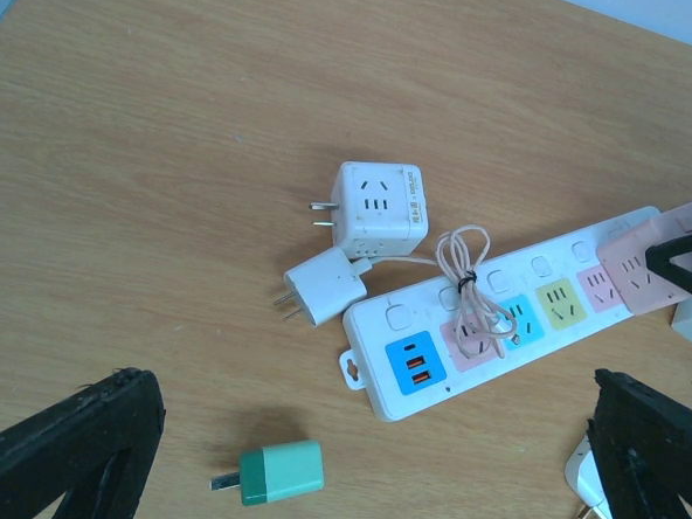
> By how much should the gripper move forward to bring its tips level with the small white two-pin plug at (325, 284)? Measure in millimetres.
191 mm
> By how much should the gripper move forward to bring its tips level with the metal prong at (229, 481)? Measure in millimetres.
95 mm
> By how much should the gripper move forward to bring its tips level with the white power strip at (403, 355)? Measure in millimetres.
164 mm
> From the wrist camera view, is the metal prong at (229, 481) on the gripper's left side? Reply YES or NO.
YES
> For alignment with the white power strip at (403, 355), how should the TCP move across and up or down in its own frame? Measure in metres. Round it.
0.02 m to the right, 0.13 m down
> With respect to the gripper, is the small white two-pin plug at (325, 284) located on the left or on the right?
left
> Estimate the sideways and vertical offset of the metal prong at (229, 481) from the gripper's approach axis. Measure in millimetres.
81 mm to the left, 162 mm down
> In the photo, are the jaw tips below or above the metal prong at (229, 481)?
above
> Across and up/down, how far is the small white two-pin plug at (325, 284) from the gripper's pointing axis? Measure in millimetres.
34 mm to the left, 92 mm down
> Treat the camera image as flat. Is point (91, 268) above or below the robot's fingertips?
above
